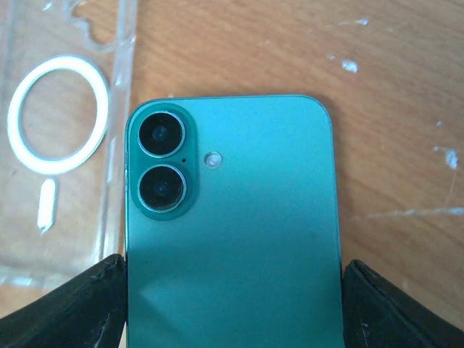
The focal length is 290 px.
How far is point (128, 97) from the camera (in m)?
0.126
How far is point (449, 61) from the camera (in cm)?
10.1
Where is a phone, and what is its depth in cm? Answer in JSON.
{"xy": [234, 260], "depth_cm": 8.8}
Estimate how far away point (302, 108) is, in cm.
9.4
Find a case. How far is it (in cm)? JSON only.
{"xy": [40, 255], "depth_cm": 12.7}
